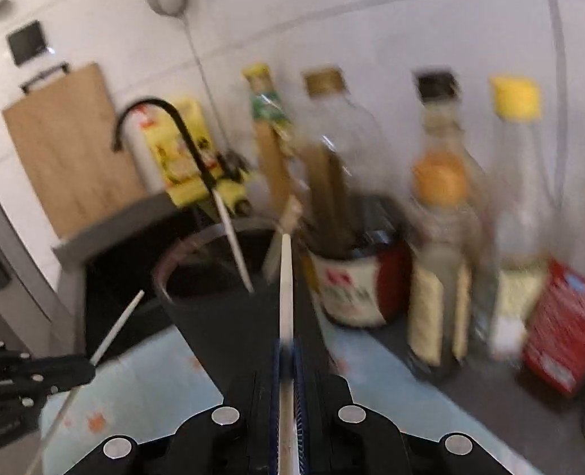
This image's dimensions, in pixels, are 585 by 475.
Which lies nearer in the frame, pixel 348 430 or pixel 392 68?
pixel 348 430

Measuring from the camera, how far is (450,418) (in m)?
0.245

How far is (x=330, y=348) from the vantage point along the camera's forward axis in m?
0.351

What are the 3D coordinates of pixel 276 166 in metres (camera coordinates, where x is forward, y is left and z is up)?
(0.355, 0.016, 0.073)

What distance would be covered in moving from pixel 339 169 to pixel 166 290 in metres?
0.162

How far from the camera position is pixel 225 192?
713mm

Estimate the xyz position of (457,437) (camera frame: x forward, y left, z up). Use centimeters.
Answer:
(6.5, -4.0, -4.6)

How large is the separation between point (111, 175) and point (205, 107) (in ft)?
0.940

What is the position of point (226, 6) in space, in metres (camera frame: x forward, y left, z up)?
(0.502, 0.110, 0.405)

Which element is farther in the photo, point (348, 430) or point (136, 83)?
point (136, 83)

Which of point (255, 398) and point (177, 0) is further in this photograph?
point (177, 0)

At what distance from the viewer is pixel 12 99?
560mm

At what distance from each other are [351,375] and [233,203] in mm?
426

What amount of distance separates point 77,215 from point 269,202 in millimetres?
589

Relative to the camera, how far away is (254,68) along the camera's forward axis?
1.447ft

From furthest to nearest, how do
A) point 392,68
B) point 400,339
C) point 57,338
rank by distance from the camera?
point 57,338, point 400,339, point 392,68

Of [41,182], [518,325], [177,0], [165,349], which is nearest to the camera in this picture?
[518,325]

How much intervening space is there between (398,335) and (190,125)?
647mm

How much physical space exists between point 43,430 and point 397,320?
0.468m

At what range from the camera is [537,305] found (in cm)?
20.7

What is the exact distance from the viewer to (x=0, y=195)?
2.032ft

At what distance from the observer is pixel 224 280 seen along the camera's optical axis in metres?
0.293

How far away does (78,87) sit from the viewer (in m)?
0.625
